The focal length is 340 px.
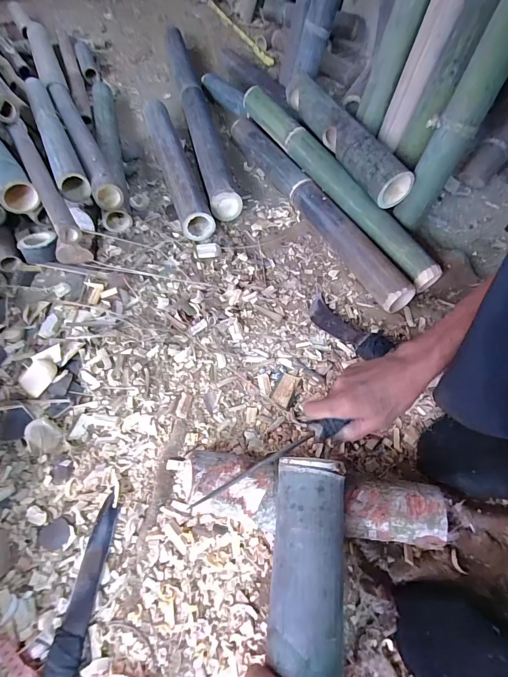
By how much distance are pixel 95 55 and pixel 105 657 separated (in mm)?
1687

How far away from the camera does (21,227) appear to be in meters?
0.809

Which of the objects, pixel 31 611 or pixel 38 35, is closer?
pixel 31 611

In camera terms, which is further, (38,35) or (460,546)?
(38,35)

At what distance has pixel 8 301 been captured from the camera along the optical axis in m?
0.682

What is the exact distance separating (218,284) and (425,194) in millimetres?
434

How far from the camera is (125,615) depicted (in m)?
0.421

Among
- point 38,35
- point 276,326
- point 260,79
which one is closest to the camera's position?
point 276,326

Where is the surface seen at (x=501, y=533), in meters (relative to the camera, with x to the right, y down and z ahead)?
(0.322, 0.254, 0.444)

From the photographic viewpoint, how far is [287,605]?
0.336 meters

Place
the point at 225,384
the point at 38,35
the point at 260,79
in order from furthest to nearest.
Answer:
the point at 38,35, the point at 260,79, the point at 225,384

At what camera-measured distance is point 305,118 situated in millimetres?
825

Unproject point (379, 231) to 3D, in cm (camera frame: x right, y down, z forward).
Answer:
(24.3, -20.8, 66.1)

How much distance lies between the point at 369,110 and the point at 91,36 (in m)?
1.210

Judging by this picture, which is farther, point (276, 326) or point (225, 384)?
point (276, 326)

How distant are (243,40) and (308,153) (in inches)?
36.46

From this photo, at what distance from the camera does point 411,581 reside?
16.68 inches

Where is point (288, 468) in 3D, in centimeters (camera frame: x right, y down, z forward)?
(4.0, 15.1, 39.9)

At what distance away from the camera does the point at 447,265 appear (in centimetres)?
66.2

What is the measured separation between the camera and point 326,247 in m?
0.726

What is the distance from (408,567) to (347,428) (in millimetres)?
193

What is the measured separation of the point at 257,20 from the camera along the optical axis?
135.3 cm

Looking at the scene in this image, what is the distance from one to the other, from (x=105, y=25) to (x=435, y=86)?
56.45 inches
